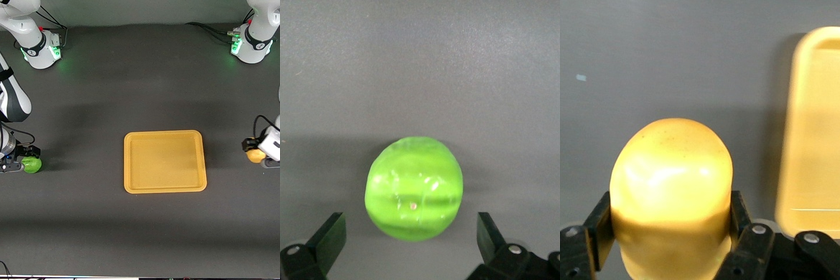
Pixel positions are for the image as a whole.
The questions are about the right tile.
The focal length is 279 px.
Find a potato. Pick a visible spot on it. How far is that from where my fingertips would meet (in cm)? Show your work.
Where the fingertips would meet: at (673, 216), depth ~ 16.4 cm
Potato: at (673, 194), depth ~ 13.3 cm
Ahead = object depth - fingertip depth = 13.3 - 16.4 = -3.1 cm
Right of the fingertips ~ 0.2 cm
Down from the fingertips ~ -2.2 cm
Total distance = sqrt(ahead**2 + right**2 + down**2) = sqrt((-3.1)**2 + 0.2**2 + (-2.2)**2) = 3.8 cm
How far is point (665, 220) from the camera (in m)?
0.134
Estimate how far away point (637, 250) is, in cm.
14.0
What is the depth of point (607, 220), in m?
0.142
